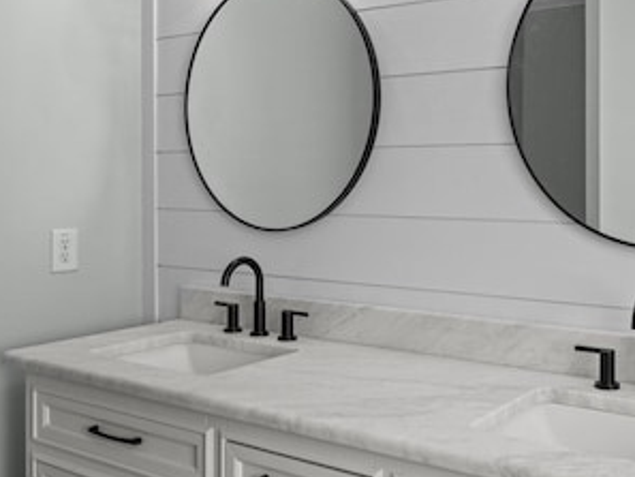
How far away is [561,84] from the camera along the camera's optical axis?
1.78 meters

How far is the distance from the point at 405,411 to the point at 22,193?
1.39 metres

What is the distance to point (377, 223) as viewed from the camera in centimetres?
217

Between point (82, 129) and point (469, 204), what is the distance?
4.13 ft

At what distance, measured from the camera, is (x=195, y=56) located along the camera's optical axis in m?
2.58

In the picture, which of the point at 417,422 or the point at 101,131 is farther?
the point at 101,131

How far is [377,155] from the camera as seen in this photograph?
2.16 m

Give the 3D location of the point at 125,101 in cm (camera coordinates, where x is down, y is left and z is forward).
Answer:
(-44, 61, 271)

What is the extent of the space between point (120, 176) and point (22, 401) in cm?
71

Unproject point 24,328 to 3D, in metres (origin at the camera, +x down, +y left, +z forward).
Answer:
(0.24, 0.81, 2.50)

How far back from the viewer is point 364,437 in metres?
1.49

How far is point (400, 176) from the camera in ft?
6.94

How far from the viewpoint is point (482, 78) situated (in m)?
1.92

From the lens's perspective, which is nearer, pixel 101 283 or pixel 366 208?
pixel 366 208

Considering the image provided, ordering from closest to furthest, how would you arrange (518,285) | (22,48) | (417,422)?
(417,422), (518,285), (22,48)

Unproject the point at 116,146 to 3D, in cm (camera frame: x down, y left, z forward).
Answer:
(-30, 62, 269)

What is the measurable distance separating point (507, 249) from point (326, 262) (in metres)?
0.58

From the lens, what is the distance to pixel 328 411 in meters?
1.61

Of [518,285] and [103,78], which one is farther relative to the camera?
[103,78]

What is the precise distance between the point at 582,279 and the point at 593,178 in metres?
0.23

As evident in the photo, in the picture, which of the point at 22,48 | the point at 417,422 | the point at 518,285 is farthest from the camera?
the point at 22,48

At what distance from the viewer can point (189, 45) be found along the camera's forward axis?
8.56 ft

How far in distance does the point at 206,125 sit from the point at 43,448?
983 millimetres
